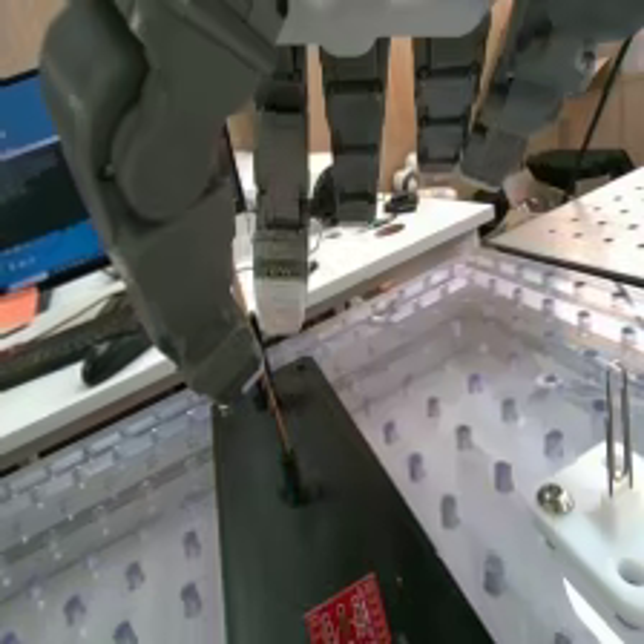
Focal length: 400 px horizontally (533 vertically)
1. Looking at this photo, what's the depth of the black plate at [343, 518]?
14.7 cm
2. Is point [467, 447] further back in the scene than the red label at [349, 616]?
yes
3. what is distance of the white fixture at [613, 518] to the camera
11.7 cm
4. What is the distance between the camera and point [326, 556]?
13.7 cm
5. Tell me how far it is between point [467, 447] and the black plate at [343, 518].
6.1 cm
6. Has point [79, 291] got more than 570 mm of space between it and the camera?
yes
